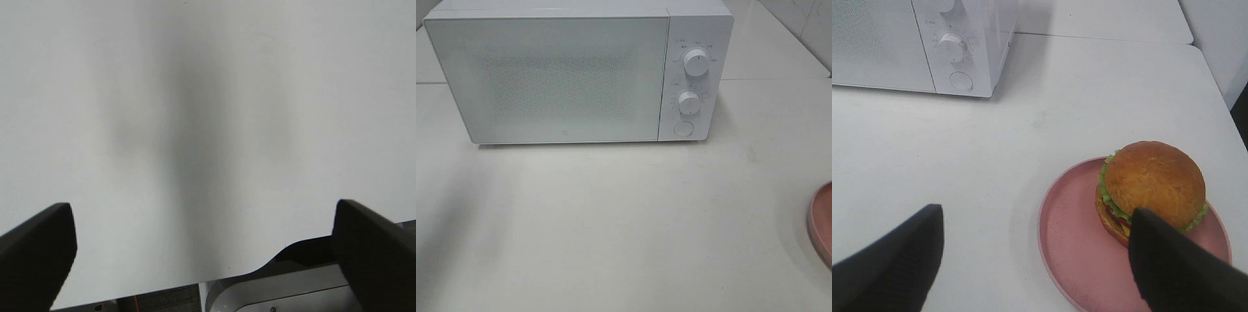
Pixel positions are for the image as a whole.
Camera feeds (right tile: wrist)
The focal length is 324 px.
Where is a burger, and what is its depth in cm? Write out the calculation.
Position in the image: (1150, 185)
Edges: (1096, 202), (1202, 177)
Size in pixels = sqrt((1202 - 1096)^2 + (202 - 177)^2) = 109 px
Physical size: about 11.7 cm
Distance from the camera = focal length * physical size / size in pixels = 324 * 11.7 / 109 = 34.8 cm
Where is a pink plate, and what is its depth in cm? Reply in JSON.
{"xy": [1075, 261], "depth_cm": 35.9}
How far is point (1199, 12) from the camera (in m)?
0.69
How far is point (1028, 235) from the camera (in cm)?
38.5
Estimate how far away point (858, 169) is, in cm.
44.9
